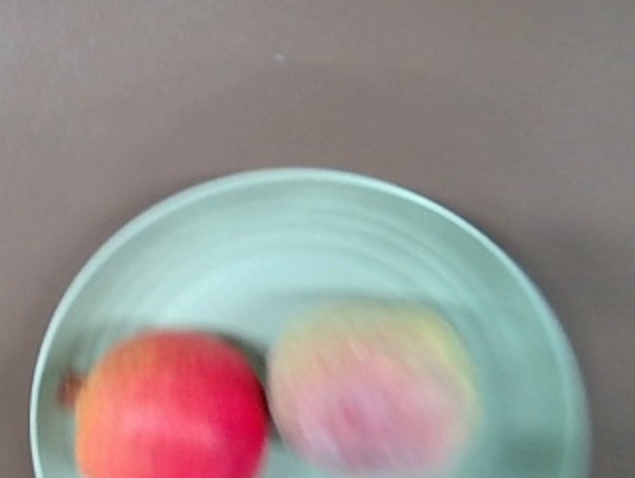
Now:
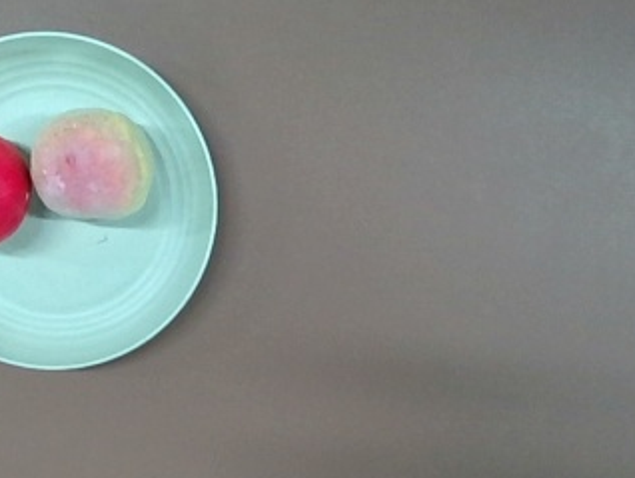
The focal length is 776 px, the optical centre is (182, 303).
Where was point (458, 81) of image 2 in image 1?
out of view
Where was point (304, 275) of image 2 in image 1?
out of view
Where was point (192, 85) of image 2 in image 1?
[523, 228]
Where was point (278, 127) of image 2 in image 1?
out of view
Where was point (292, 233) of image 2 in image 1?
out of view
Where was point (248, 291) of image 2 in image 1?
out of view
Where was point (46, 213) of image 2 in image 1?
[283, 437]
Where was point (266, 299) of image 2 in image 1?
out of view
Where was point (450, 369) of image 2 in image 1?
out of view
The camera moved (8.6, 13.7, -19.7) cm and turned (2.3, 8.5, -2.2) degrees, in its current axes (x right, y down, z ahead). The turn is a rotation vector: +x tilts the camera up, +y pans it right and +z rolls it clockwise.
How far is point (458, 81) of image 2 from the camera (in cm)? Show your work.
Same point in image 1: out of view, so can't triangulate
Depth by eye ~ 53.2 cm
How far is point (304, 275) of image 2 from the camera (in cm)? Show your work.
Same point in image 1: out of view, so can't triangulate
Depth by eye ~ 55.5 cm
